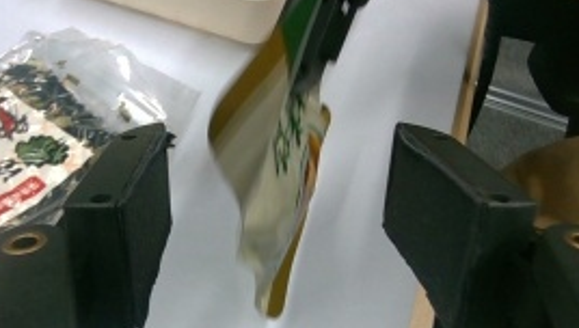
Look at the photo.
* **estimated 3D distance, the surface at <573, 93> to the surface at <567, 149>:** 6.3 cm
* **lens-to-surface at <357, 169> distance:** 33.3 cm
* **the surface at <564, 96> distance from the surface at <459, 225>:** 36.5 cm
* **d(the surface at <357, 169>, the surface at <335, 316>):** 10.8 cm
* **the surface at <567, 149> or the surface at <335, 316> nearer camera:** the surface at <335, 316>
